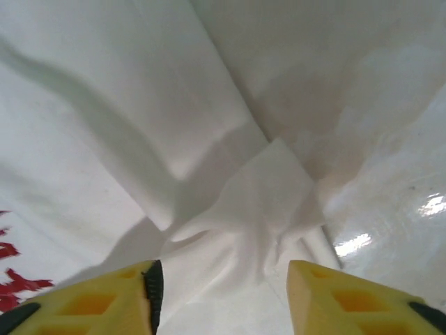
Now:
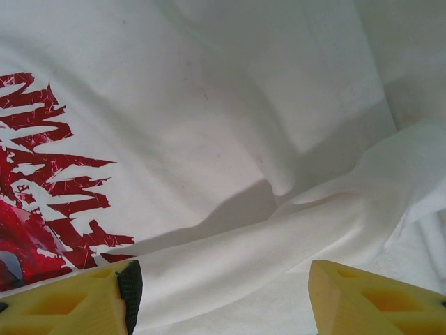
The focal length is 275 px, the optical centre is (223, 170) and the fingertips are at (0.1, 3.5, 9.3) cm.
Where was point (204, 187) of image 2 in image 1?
[98, 225]
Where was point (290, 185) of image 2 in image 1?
[170, 219]
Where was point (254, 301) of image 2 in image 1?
[169, 330]
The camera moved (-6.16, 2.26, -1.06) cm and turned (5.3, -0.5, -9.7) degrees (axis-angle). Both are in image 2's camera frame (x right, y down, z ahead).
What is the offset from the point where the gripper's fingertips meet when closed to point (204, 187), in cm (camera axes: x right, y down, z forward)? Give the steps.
In image 1: (98, 225)
Lens distortion: small
With the camera's turn undone = (98, 225) rotated by (-5.3, 0.5, 9.7) degrees = (89, 229)
Disparity in x = 89 - 204 = -115 px
Pixels from centre = 89 - 223 = -134 px
Depth = (focal length · move right - pixels from centre · move ahead) / disparity = (275 · (-6.16) - (-134) · (-1.06)) / (-115) = (-1694 - 142.04) / (-115) = -1836.04 / (-115) = 16.0 cm
Right of the camera = (x - centre x) · depth / focal length = (204 - 223) · 16.0 / 275 = -1.1 cm
Down from the camera = (y - centre y) · depth / focal length = (187 - 170) · 16.0 / 275 = 1.0 cm
From the fingertips = (right, down, depth) - fingertips = (-1.1, 1.0, 16.0) - (0.1, 3.5, 9.3) = (-1.2, -2.5, 6.7) cm
Between the fingers? no
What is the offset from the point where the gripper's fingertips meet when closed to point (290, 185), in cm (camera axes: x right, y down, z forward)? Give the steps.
In image 1: (170, 219)
Lens distortion: small
With the camera's turn undone = (170, 219) rotated by (-5.3, 0.5, 9.7) degrees = (162, 236)
Disparity in x = 162 - 290 = -128 px
Pixels from centre = 162 - 223 = -61 px
Depth = (focal length · move right - pixels from centre · move ahead) / disparity = (275 · (-6.16) - (-61) · (-1.06)) / (-128) = (-1694 - 64.66) / (-128) = -1758.66 / (-128) = 13.7 cm
Right of the camera = (x - centre x) · depth / focal length = (290 - 223) · 13.7 / 275 = 3.3 cm
Down from the camera = (y - centre y) · depth / focal length = (185 - 170) · 13.7 / 275 = 0.7 cm
From the fingertips = (right, down, depth) - fingertips = (3.3, 0.7, 13.7) - (0.1, 3.5, 9.3) = (3.2, -2.8, 4.4) cm
Between the fingers? no
